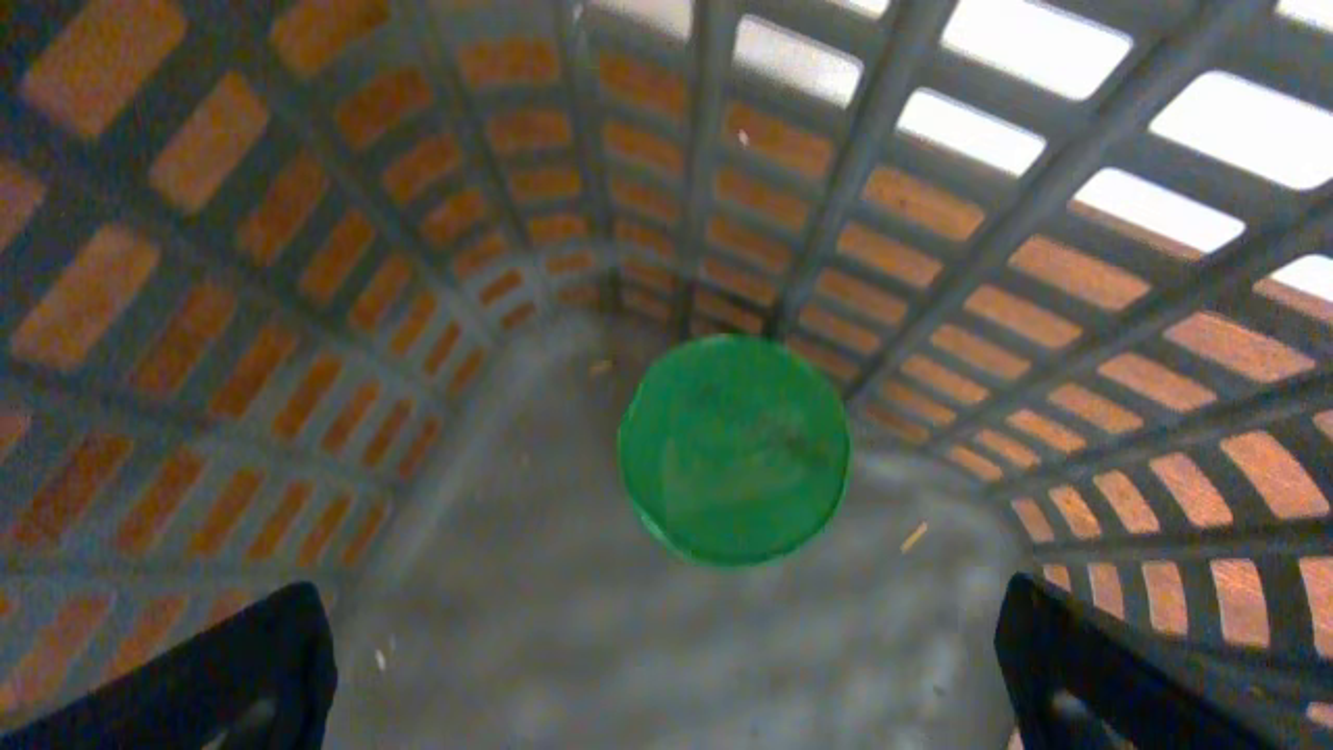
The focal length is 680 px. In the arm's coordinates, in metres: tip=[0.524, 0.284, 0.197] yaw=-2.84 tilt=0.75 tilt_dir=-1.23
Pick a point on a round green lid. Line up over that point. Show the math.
Round green lid: pixel (719, 378)
Spot straight below the gripper: (677, 593)
Error right in the image ≈ 0.013 m
Error up in the image ≈ 0.066 m
Image right, in the arm's axes = (cos(yaw), sin(yaw)) = (cos(-2.84), sin(-2.84)) = (-0.955, -0.297)
Image up, in the arm's axes = (-sin(yaw), cos(yaw)) = (0.297, -0.955)
Move = error right × image right + error up × image up = 0.013 × (-0.955, -0.297) + 0.066 × (0.297, -0.955) = (0.007, -0.067) m
Target = tip + move = (0.524, 0.284) + (0.007, -0.067) = (0.531, 0.217) m
Distance to move = √(0.007² + (-0.067)²) = 0.067 m
Lined up before moving (within 0.02 m)? 0.067 ≥ 0.02, so no
